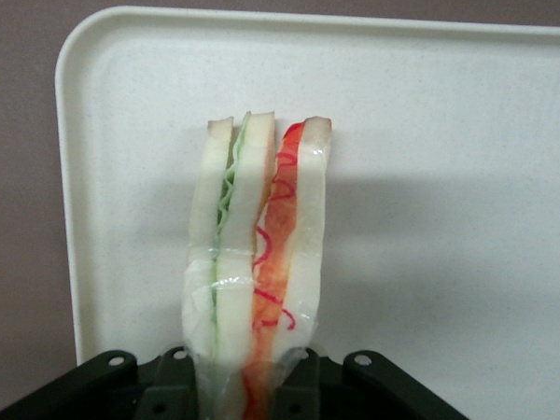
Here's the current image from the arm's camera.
Q1. How far away from the viewer does the sandwich at pixel (257, 233) sit? Give it in centimetres.
A1. The camera sees the sandwich at pixel (257, 233) at a depth of 12.0cm.

Q2. I want to know how far the tray at pixel (442, 168) is from the camera. Give it in centimetres.
A2. The distance between the lens and the tray at pixel (442, 168) is 18.3cm.

Q3. how about pixel (81, 26), is it farther than 10cm from the camera
Write 1 for yes and 0 for no.
A3. 1

Q4. How far does the sandwich at pixel (257, 233) sit from the tray at pixel (442, 168)? Give it in centimetres.
A4. In the real scene, the tray at pixel (442, 168) and the sandwich at pixel (257, 233) are separated by 11.4cm, point to point.

Q5. Now determine: pixel (202, 18) or pixel (521, 357), which is farther from the camera?
A5. Of the pair pixel (202, 18) and pixel (521, 357), the one farther out is pixel (521, 357).

